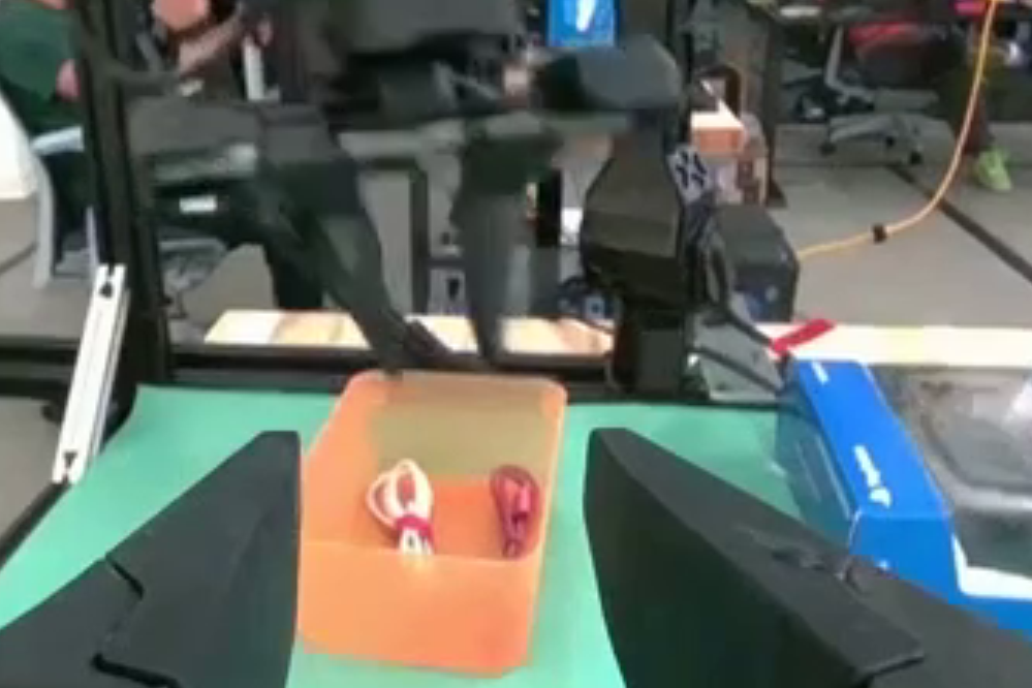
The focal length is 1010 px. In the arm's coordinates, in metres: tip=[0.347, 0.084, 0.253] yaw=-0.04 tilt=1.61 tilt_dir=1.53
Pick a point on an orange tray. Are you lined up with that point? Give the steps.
Orange tray: at (429, 612)
Going straight down, the gripper lands: below the picture
Offset right in the picture ≈ 0.004 m
Offset up in the picture ≈ 0.281 m
Picture right, in the arm's axes = (cos(yaw), sin(yaw)) = (cos(-0.04), sin(-0.04)) = (0.999, -0.040)
Picture up, in the arm's axes = (-sin(yaw), cos(yaw)) = (0.040, 0.999)
Move = offset right × picture right + offset up × picture up = 0.004 × (0.999, -0.040) + 0.281 × (0.040, 0.999) = (0.015, 0.281) m
Goal = tip + move = (0.347, 0.084) + (0.015, 0.281) = (0.362, 0.365) m
Distance to move = √(0.015² + 0.281²) = 0.281 m
Lined up (within 0.02 m)? 0.281 ≥ 0.02, so no
